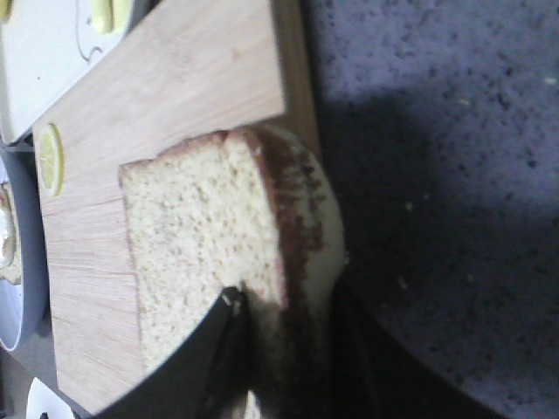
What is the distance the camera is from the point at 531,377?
0.371ft

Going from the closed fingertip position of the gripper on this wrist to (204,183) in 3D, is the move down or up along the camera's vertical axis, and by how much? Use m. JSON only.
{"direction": "up", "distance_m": 0.037}

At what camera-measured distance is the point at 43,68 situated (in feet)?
1.297

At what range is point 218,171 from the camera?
119 mm

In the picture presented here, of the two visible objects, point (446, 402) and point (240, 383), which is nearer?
point (446, 402)

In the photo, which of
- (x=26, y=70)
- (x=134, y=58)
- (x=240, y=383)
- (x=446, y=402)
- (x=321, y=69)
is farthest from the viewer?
(x=26, y=70)

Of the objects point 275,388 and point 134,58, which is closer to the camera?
point 275,388

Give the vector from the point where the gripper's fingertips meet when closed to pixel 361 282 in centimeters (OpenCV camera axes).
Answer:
(2.6, -0.3, 3.4)

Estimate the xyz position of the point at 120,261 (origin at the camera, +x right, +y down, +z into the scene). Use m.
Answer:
(-0.094, 0.038, 0.261)

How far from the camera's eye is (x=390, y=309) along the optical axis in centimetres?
14.2

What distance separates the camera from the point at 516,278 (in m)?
0.114

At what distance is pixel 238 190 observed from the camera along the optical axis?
10.8cm

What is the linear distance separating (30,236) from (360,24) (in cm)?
37.9

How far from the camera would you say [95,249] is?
0.291 metres

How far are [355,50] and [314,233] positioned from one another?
0.264 ft

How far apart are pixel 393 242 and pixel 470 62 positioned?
0.058 meters

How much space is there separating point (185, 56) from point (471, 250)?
143 millimetres

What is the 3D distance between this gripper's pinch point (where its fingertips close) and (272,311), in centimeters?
2.5

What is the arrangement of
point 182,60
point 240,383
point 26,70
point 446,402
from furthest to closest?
point 26,70 > point 182,60 > point 240,383 > point 446,402

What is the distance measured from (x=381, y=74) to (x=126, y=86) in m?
0.157

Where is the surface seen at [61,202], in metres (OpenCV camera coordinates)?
(-0.168, 0.002, 0.338)

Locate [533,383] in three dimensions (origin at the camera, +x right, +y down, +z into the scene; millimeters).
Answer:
(67, 48, 113)

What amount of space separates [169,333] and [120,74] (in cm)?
15.3

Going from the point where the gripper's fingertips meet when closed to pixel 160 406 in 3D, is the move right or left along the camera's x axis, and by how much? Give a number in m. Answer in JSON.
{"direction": "left", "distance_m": 0.020}

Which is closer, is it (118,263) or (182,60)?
(182,60)

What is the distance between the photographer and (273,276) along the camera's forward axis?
0.303ft

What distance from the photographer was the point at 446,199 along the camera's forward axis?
127 millimetres
